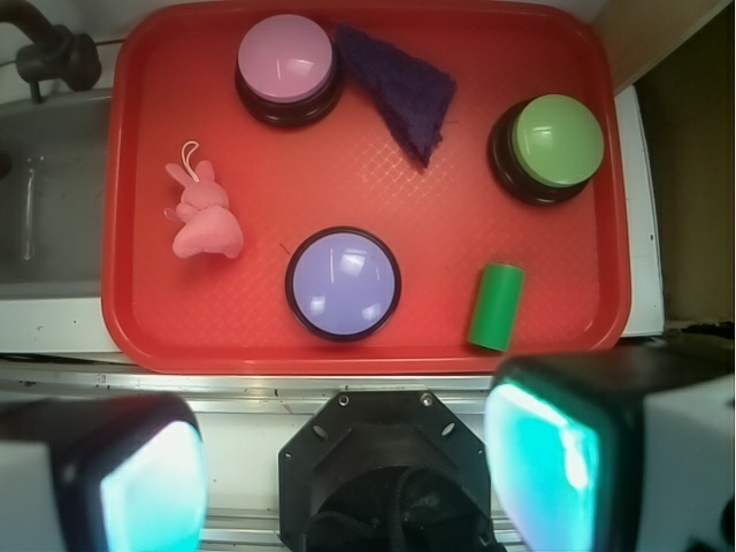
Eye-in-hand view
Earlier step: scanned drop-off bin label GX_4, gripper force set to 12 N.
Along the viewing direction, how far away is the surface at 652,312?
I'd estimate 30.7 centimetres.
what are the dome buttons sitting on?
a red plastic tray
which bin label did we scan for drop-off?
The drop-off bin label was GX_4.
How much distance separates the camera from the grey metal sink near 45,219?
Estimated at 31.8 centimetres.
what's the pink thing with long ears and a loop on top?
a small plush bunny
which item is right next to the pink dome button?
The dark purple cloth is next to the pink button.
